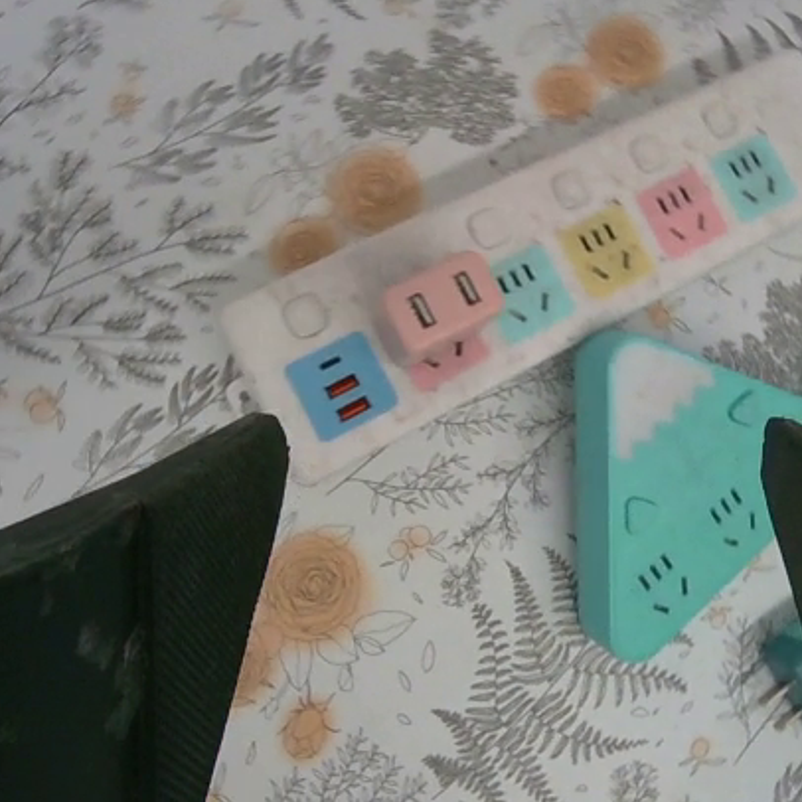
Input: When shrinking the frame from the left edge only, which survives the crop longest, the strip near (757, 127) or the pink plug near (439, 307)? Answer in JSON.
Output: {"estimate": "the strip"}
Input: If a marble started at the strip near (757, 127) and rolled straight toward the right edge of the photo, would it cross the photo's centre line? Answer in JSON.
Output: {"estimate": "no"}
